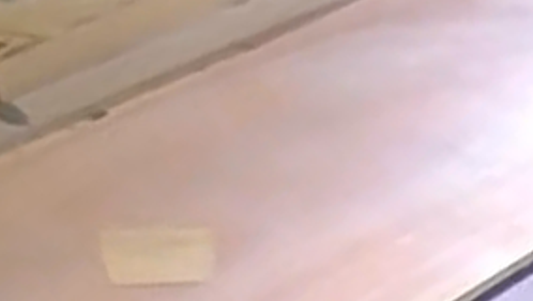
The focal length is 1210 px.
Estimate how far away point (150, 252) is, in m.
1.470
